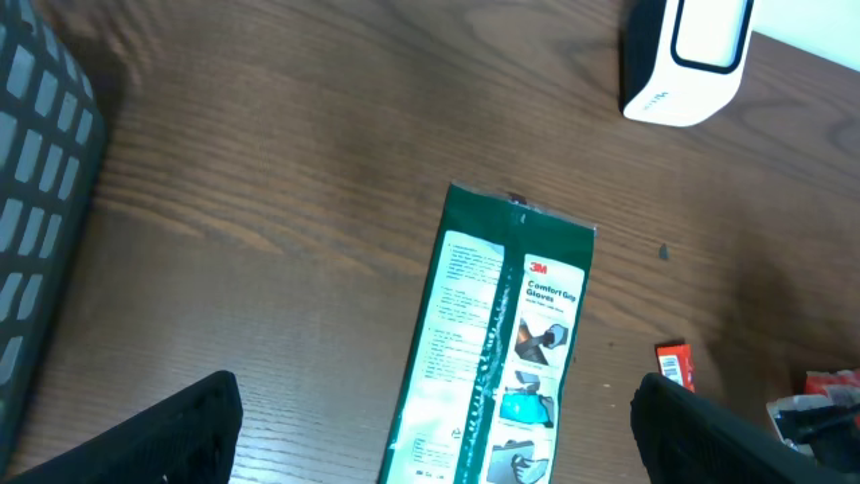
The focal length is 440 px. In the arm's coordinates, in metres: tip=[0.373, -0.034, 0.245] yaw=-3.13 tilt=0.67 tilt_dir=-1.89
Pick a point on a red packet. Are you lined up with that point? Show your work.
Red packet: pixel (673, 355)
Going straight down, the gripper lands at: (350, 338)
Offset right in the image ≈ 0.293 m
Offset up in the image ≈ -0.016 m
Image right, in the arm's axes = (cos(yaw), sin(yaw)) = (cos(-3.13), sin(-3.13)) = (-1.000, -0.012)
Image up, in the arm's axes = (-sin(yaw), cos(yaw)) = (0.012, -1.000)
Move = offset right · image right + offset up · image up = 0.293 · (-1.000, -0.012) + (-0.016) · (0.012, -1.000) = (-0.293, 0.012) m
New position = tip + move = (0.373, -0.034) + (-0.293, 0.012) = (0.080, -0.022) m
Length of the move = √((-0.293)² + 0.012²) = 0.293 m
Lined up (within 0.02 m)? 0.293 ≥ 0.02, so no
